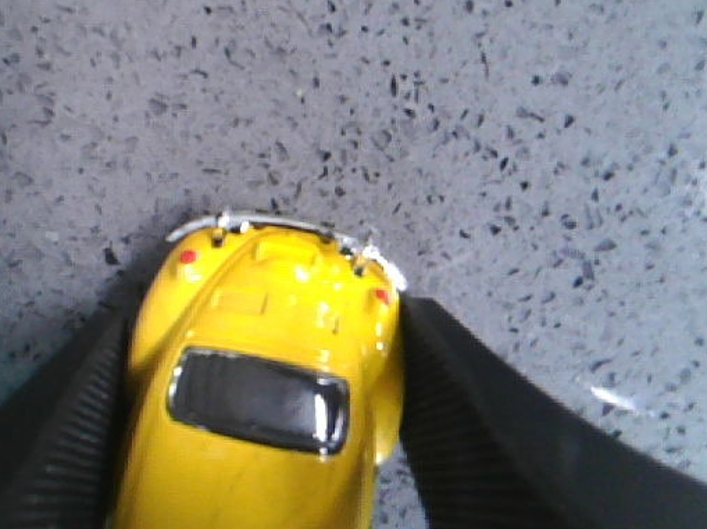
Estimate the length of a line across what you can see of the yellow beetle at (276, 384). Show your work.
Real size ≈ 4.2 cm
Edges: (129, 370), (402, 397)
Apparent size = √((402 − 129)² + (397 − 370)²) = 274 px
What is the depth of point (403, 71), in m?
0.128
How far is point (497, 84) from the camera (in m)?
0.126
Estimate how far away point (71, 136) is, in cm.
13.5
